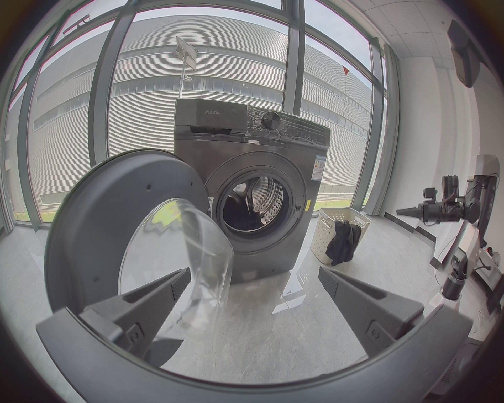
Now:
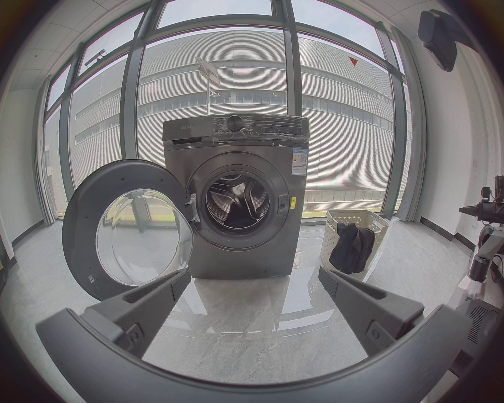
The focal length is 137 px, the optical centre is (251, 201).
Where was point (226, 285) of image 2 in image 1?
[235, 289]
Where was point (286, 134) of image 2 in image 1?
[313, 141]
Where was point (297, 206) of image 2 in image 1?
[310, 208]
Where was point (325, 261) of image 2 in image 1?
[319, 253]
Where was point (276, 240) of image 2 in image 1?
[287, 240]
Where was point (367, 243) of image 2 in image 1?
[356, 237]
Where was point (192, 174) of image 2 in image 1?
[213, 172]
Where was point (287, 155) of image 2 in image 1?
[311, 161]
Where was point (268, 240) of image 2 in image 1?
[280, 241]
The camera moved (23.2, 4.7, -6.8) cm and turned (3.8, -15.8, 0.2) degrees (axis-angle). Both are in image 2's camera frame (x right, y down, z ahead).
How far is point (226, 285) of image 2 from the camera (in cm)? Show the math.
Same point in image 1: (235, 289)
Lens distortion: too large to triangulate
Depth by eye ~ 69.3 cm
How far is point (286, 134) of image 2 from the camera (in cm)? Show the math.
Same point in image 1: (313, 141)
Lens distortion: too large to triangulate
Depth by eye ~ 47.3 cm
